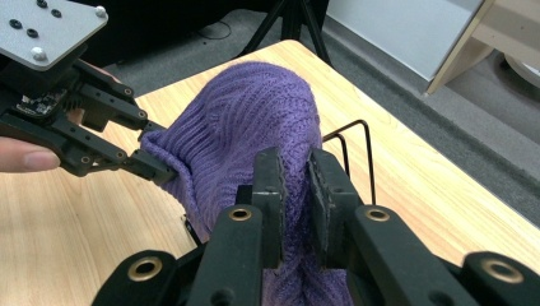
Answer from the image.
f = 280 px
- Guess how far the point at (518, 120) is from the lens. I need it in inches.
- 50.6 inches
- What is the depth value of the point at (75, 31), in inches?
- 6.1 inches
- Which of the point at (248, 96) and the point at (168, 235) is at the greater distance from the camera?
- the point at (168, 235)
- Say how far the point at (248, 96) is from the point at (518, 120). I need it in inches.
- 65.1 inches
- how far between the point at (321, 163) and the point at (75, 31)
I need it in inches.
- 6.2 inches
